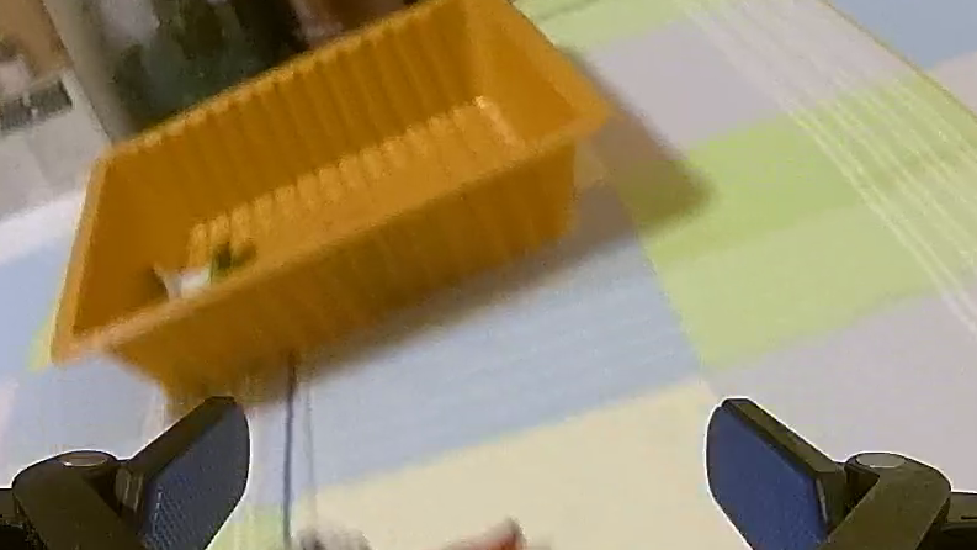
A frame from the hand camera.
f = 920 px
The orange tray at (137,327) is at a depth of 38.1 centimetres.
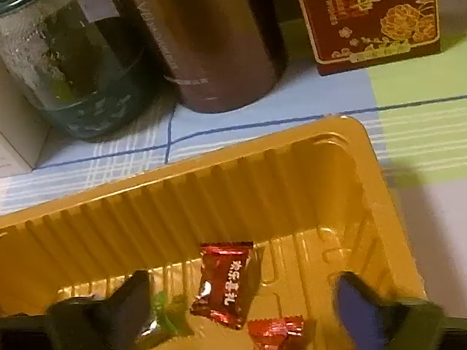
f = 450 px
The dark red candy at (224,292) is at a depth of 26.2 centimetres.
